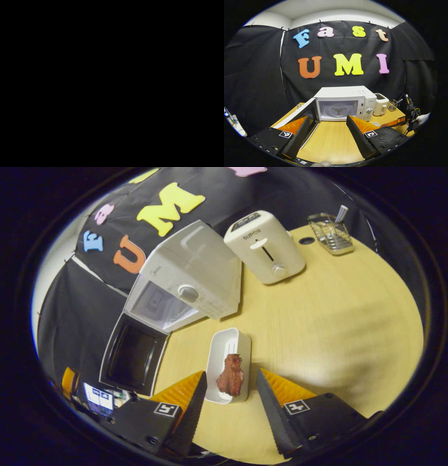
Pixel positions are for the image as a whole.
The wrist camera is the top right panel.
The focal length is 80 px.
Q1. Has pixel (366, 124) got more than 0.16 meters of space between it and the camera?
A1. No

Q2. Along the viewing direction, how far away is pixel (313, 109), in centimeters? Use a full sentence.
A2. From where the picture was taken, pixel (313, 109) is about 42.0 centimeters away.

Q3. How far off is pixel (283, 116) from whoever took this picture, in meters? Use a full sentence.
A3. Measured from the camera, pixel (283, 116) is 0.490 meters away.

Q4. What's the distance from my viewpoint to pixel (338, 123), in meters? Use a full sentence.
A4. The distance between the lens and pixel (338, 123) is 0.466 meters.

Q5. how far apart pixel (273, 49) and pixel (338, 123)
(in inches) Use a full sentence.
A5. Between pixel (273, 49) and pixel (338, 123), the distance is 47.1 inches.

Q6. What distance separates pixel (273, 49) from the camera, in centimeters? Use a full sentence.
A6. Measured from the camera, pixel (273, 49) is 60.5 centimeters away.

